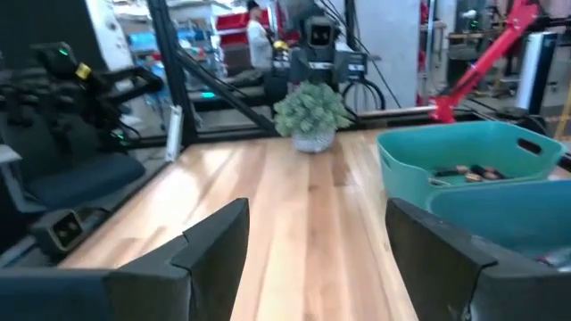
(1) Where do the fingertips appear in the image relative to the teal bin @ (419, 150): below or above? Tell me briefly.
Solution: The fingertips appear below the teal bin @ (419, 150) in the image.
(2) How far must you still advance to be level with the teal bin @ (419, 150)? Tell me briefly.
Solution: 0.355 m.
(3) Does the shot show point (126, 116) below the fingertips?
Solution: No.
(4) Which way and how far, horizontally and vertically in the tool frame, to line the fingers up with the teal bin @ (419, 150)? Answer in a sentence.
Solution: It's 0.205 m right and 0.091 m down in the gripper's frame.
